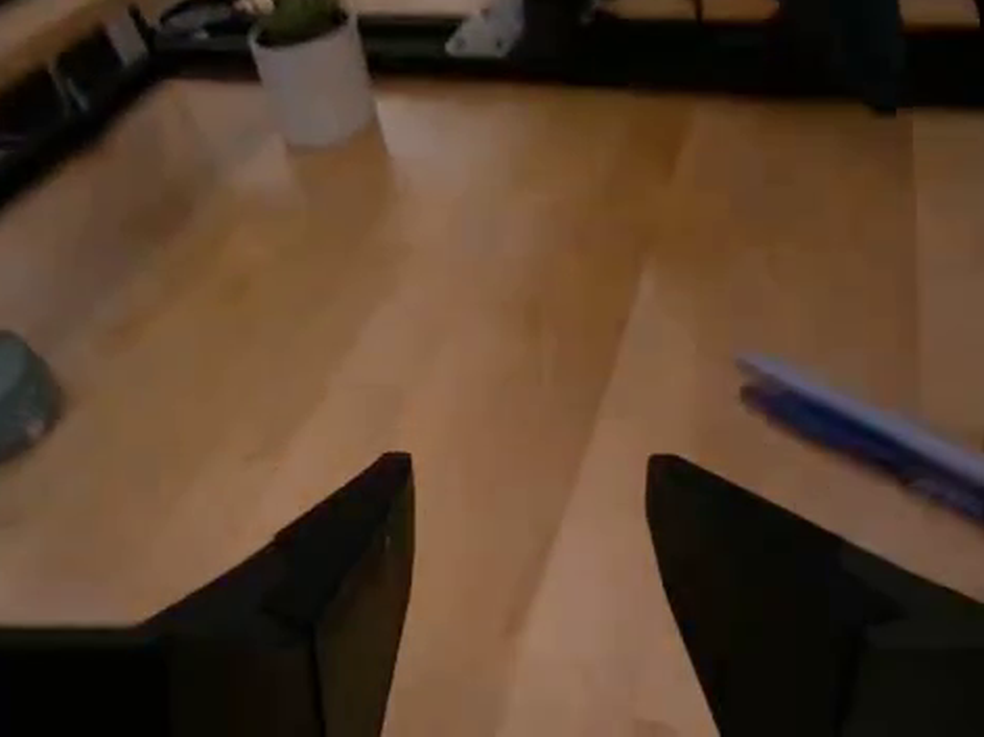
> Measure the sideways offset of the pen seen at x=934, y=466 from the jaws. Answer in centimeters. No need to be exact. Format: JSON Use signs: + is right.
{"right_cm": 17}
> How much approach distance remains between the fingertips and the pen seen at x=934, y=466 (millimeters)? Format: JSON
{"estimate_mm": 138}
